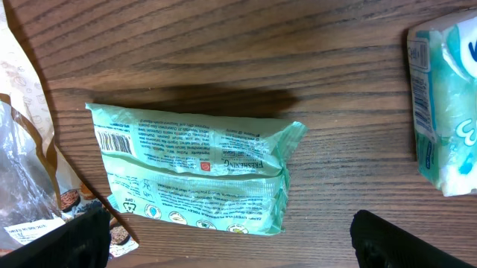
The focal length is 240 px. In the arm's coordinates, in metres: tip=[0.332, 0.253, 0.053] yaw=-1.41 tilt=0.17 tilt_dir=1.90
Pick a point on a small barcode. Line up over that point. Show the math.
Small barcode: at (113, 141)
Where the gripper would land: (248, 170)
Gap right in the picture ≈ -0.081 m
Gap up in the picture ≈ 0.006 m
Picture right, in the arm's axes = (cos(yaw), sin(yaw)) = (cos(-1.41), sin(-1.41)) = (0.160, -0.987)
Picture up, in the arm's axes = (-sin(yaw), cos(yaw)) = (0.987, 0.160)
Move = gap right × picture right + gap up × picture up = -0.081 × (0.160, -0.987) + 0.006 × (0.987, 0.160) = (-0.007, 0.081) m
Goal = tip + move = (0.332, 0.253) + (-0.007, 0.081) = (0.325, 0.334) m
Length of the move = √((-0.007)² + 0.081²) = 0.081 m
Already lined up (within 0.02 m)? 0.081 ≥ 0.02, so no
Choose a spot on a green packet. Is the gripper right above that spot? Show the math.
Green packet: at (196, 164)
Where the gripper would land: (248, 170)
Gap right in the picture ≈ -0.028 m
Gap up in the picture ≈ 0.001 m
Picture right, in the arm's axes = (cos(yaw), sin(yaw)) = (cos(-1.41), sin(-1.41)) = (0.160, -0.987)
Picture up, in the arm's axes = (-sin(yaw), cos(yaw)) = (0.987, 0.160)
Move = gap right × picture right + gap up × picture up = -0.028 × (0.160, -0.987) + 0.001 × (0.987, 0.160) = (-0.003, 0.028) m
Goal = tip + move = (0.332, 0.253) + (-0.003, 0.028) = (0.329, 0.281) m
Length of the move = √((-0.003)² + 0.028²) = 0.028 m
Lined up (within 0.02 m)? 0.028 ≥ 0.02, so no
